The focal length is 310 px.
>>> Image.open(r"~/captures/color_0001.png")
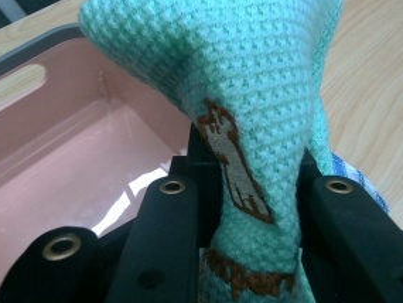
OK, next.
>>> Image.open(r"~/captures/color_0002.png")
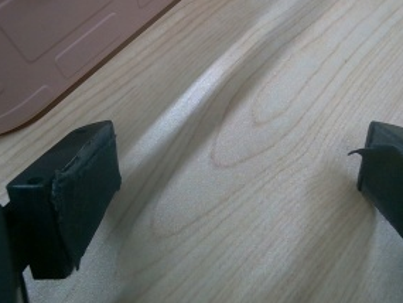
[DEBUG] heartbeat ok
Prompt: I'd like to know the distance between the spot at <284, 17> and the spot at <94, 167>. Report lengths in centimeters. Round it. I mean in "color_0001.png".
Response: ~24 cm

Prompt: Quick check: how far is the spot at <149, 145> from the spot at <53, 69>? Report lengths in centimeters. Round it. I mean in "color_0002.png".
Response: ~4 cm

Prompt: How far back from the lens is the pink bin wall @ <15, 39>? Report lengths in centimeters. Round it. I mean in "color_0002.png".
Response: ~8 cm

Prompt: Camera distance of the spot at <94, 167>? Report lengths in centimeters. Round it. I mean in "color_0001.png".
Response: ~28 cm

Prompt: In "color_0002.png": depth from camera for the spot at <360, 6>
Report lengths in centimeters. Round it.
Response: ~13 cm

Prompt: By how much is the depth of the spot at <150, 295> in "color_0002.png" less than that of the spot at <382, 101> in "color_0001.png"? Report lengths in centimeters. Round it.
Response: 23 cm

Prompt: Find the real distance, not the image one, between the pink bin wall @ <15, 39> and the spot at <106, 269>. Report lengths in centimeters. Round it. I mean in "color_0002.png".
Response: ~7 cm

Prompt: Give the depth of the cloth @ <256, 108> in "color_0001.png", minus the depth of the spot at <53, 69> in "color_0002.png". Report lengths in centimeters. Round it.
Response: -3 cm

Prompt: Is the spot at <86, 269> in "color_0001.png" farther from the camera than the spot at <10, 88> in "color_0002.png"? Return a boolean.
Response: false

